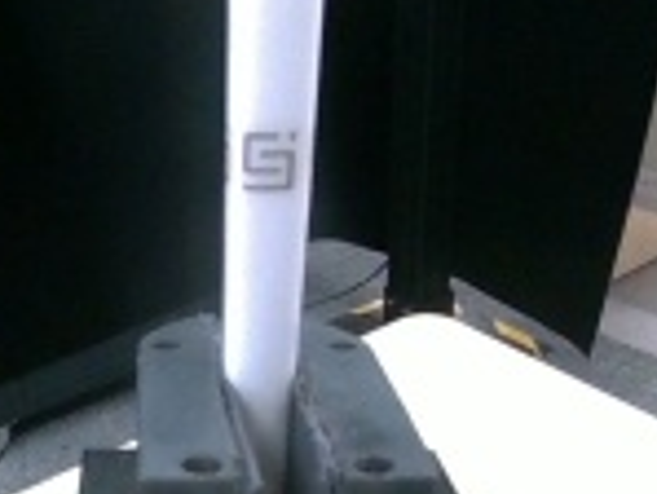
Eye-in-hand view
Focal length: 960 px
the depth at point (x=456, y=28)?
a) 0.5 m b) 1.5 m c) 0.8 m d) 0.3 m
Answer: b
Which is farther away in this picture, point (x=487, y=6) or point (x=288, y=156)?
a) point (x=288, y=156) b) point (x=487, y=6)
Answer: b
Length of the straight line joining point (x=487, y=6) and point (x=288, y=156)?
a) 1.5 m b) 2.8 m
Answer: a
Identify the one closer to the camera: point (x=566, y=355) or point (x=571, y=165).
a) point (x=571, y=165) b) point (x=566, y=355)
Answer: a
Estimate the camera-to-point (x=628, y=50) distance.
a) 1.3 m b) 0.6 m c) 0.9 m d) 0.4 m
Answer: a
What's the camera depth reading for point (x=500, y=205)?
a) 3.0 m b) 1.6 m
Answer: b
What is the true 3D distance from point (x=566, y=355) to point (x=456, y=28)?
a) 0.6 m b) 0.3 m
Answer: a
